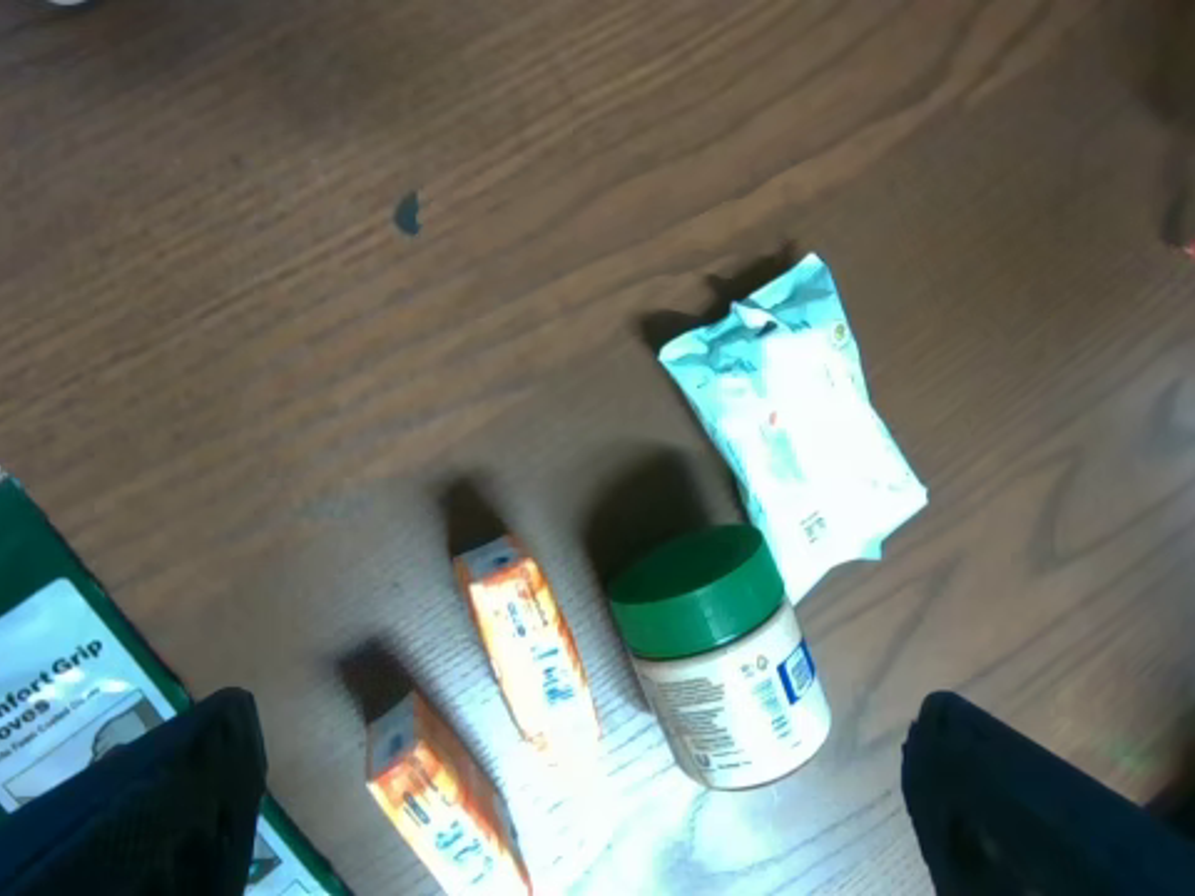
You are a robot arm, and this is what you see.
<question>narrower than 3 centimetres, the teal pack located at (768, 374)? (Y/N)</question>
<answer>N</answer>
